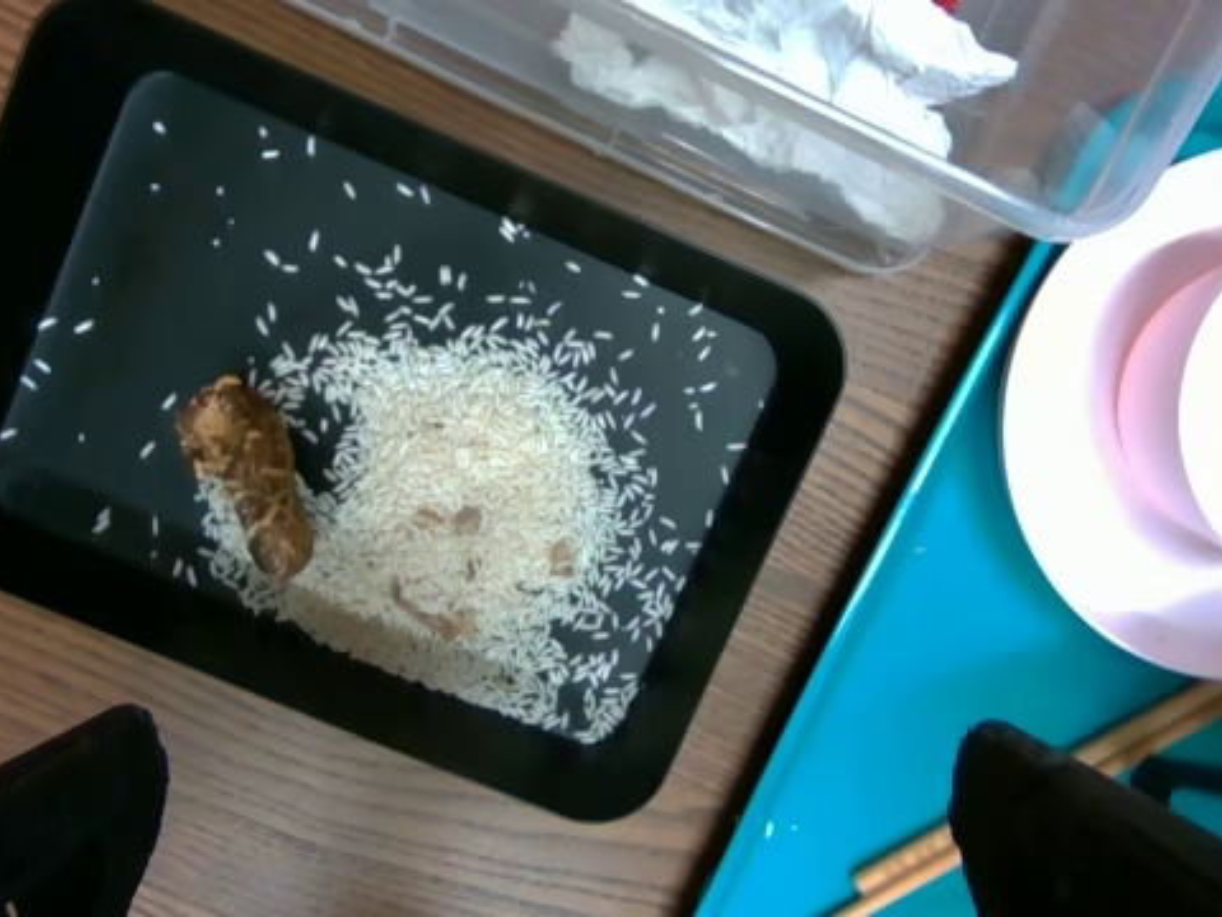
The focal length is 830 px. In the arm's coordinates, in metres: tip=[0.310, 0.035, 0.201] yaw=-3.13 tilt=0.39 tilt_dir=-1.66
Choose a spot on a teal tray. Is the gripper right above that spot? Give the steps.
Teal tray: pixel (958, 648)
Going straight down, the gripper lands at: (536, 516)
Offset right in the picture: about 0.158 m
Offset up in the picture: about -0.050 m
Picture right, in the arm's axes = (cos(yaw), sin(yaw)) = (cos(-3.13), sin(-3.13)) = (-1.000, -0.012)
Picture up, in the arm's axes = (-sin(yaw), cos(yaw)) = (0.012, -1.000)
Move = offset right * picture right + offset up * picture up = 0.158 * (-1.000, -0.012) + (-0.050) * (0.012, -1.000) = (-0.159, 0.048) m
New position = tip + move = (0.310, 0.035) + (-0.159, 0.048) = (0.151, 0.083) m
Distance to move = sqrt((-0.159)^2 + 0.048^2) = 0.166 m
Lined up (within 0.02 m)? 0.166 >= 0.02, so no
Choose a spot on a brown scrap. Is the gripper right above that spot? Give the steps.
Brown scrap: pixel (230, 424)
Going straight down, the gripper lands at: (536, 516)
Offset right in the picture: about -0.100 m
Offset up in the picture: about 0.033 m
Picture right, in the arm's axes = (cos(yaw), sin(yaw)) = (cos(-3.13), sin(-3.13)) = (-1.000, -0.012)
Picture up, in the arm's axes = (-sin(yaw), cos(yaw)) = (0.012, -1.000)
Move = offset right * picture right + offset up * picture up = -0.100 * (-1.000, -0.012) + 0.033 * (0.012, -1.000) = (0.100, -0.032) m
New position = tip + move = (0.310, 0.035) + (0.100, -0.032) = (0.410, 0.003) m
Distance to move = sqrt(0.100^2 + (-0.032)^2) = 0.105 m
Lined up (within 0.02 m)? 0.105 >= 0.02, so no
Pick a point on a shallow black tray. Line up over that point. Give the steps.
Shallow black tray: pixel (105, 42)
Going straight down, the gripper lands at: (536, 516)
Offset right in the picture: about -0.137 m
Offset up in the picture: about 0.155 m
Picture right, in the arm's axes = (cos(yaw), sin(yaw)) = (cos(-3.13), sin(-3.13)) = (-1.000, -0.012)
Picture up, in the arm's axes = (-sin(yaw), cos(yaw)) = (0.012, -1.000)
Move = offset right * picture right + offset up * picture up = -0.137 * (-1.000, -0.012) + 0.155 * (0.012, -1.000) = (0.139, -0.153) m
New position = tip + move = (0.310, 0.035) + (0.139, -0.153) = (0.449, -0.118) m
Distance to move = sqrt(0.139^2 + (-0.153)^2) = 0.207 m
Lined up before the move (within 0.02 m)? 0.207 >= 0.02, so no
